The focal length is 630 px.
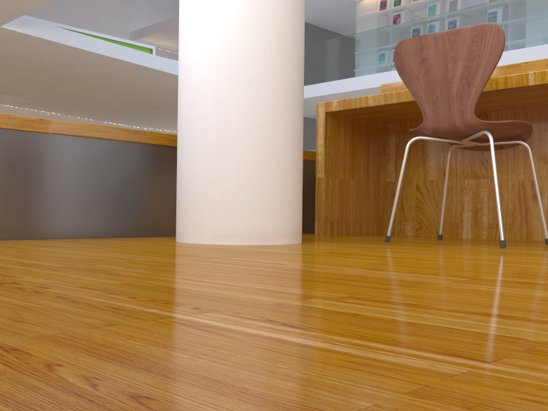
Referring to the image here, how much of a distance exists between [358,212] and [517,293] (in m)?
2.20

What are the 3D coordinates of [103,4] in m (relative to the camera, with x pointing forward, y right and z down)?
(14.60, -3.95, -4.65)

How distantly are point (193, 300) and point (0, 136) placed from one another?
1575 mm

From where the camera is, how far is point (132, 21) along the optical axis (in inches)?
598

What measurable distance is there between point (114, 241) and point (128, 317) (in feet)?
4.93

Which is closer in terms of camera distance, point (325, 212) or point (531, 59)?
point (325, 212)

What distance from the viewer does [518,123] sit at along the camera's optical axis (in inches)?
80.1

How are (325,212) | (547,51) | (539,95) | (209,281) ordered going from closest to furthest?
(209,281) → (539,95) → (325,212) → (547,51)

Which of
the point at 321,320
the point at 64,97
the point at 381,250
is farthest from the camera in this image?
the point at 64,97

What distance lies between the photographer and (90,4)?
14.4m

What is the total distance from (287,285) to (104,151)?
1593 mm

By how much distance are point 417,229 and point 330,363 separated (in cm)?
267

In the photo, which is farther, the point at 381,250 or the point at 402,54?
the point at 402,54

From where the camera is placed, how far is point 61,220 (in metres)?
2.18

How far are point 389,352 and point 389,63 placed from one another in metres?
10.1

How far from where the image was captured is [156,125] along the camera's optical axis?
15.1 m

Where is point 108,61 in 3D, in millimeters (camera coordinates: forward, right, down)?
(9679, -2545, -2216)

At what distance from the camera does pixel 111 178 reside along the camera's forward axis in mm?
2328

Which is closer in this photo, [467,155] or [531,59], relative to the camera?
[467,155]

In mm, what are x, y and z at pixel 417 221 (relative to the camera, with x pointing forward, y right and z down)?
(3011, 681, 76)

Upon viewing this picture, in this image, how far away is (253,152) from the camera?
1.96 meters

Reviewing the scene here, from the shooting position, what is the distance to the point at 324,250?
174cm

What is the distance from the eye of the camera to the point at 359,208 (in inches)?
119
